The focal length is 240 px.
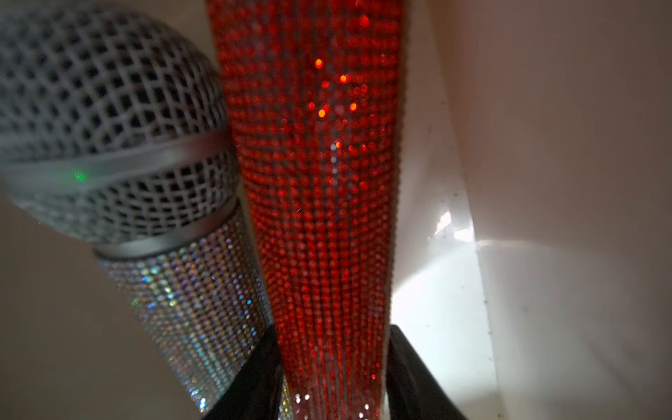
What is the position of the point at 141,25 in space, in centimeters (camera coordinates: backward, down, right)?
(-5.1, -3.7, -4.2)

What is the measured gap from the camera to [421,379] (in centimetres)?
6.6

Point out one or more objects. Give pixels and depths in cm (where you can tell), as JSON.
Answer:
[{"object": "red rhinestone microphone", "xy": [320, 181]}, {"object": "silver microphone", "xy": [145, 181], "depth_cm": 5.2}]

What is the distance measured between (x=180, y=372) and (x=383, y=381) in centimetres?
6.8

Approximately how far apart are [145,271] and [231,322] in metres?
0.027

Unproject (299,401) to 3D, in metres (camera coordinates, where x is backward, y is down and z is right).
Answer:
(-0.081, 0.063, -0.012)

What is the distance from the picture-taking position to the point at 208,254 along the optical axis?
0.212 ft

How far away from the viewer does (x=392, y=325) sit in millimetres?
91

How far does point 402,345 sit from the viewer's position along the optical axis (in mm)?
80

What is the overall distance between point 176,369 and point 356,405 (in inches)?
2.39

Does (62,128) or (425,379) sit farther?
(425,379)

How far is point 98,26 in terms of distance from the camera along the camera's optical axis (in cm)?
4.7

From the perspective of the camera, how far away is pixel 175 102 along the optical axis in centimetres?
5.2

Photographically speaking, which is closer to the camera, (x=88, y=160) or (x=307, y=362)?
(x=88, y=160)

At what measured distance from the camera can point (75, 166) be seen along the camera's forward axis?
4.8 cm

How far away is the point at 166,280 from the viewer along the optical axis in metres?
0.062

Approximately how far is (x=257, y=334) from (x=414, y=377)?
0.051 metres

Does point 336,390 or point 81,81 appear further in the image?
point 336,390
